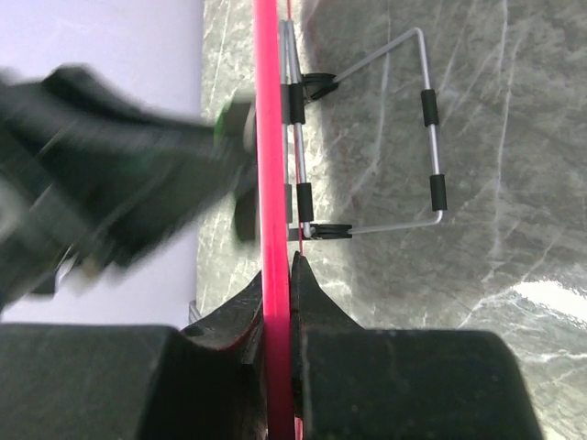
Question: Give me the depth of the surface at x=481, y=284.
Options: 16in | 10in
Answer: 10in

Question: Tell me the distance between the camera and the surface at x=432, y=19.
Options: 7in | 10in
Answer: 10in

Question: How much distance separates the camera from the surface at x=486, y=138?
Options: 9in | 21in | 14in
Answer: 9in

